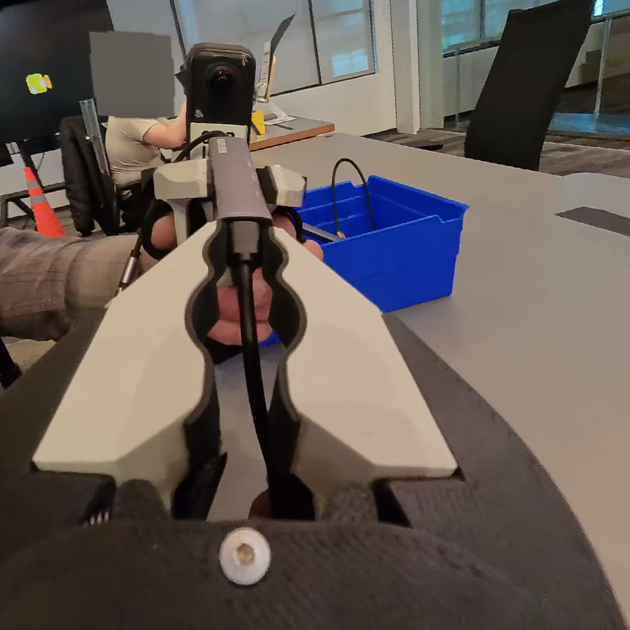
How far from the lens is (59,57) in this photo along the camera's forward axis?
9.051ft

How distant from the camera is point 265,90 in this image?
7.237 ft

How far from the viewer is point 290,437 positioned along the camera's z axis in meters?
0.074

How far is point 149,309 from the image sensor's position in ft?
0.291

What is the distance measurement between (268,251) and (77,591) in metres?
0.093

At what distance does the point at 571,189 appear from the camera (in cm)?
74.1

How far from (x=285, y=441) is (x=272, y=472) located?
0.426 feet

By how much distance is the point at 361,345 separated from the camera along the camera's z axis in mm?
89

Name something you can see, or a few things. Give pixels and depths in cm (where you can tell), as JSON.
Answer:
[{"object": "blue bin", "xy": [396, 252], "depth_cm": 43.4}, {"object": "black usb-c cable", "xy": [254, 343]}, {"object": "hub", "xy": [238, 182], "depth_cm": 15.6}]

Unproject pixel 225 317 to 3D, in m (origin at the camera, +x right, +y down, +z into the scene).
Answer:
(-0.054, 0.002, 0.242)

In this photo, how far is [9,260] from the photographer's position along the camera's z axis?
0.339 meters

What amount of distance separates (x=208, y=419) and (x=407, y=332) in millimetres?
46

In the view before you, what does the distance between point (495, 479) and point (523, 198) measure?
2.509ft

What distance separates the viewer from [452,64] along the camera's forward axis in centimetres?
494.2

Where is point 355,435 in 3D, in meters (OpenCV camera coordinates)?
(0.006, 0.019, 0.072)
